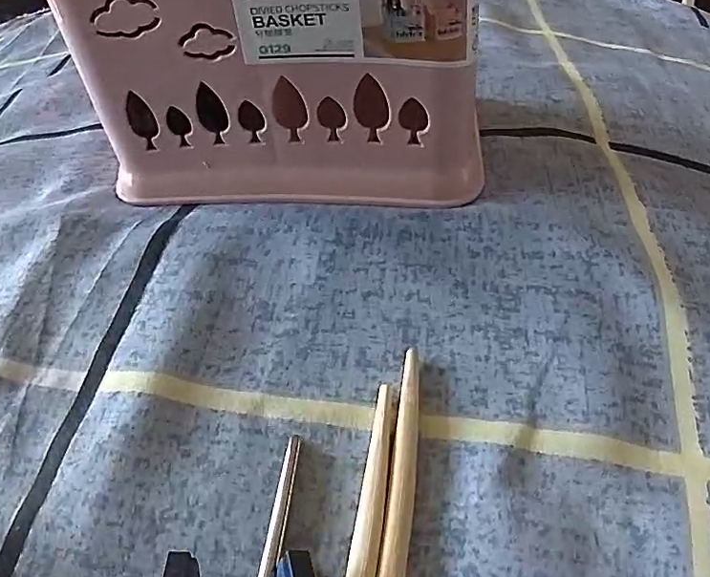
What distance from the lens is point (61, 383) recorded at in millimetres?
159

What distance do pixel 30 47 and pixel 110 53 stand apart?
33.9cm

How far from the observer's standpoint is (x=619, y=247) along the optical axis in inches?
7.39

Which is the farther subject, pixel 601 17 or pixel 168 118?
pixel 601 17

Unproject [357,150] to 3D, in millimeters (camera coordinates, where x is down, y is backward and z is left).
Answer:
(-49, -206, -2)

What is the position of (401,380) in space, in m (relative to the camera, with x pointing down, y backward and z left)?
(0.024, -0.153, -0.012)

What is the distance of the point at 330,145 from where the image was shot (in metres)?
0.205

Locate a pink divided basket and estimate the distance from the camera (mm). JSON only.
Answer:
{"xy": [293, 69], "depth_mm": 186}

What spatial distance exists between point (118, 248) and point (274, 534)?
0.125 m

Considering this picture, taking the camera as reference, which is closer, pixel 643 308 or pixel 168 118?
pixel 643 308

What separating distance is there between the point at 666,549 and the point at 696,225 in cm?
13.2

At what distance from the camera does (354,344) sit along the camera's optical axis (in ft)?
0.534

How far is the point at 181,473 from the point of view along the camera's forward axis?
5.31 inches

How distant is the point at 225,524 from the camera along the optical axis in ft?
0.410

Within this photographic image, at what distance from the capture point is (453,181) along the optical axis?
0.208 meters

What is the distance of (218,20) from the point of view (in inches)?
6.84

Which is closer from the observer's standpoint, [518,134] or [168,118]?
[168,118]

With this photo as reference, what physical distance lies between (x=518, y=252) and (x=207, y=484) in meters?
0.120
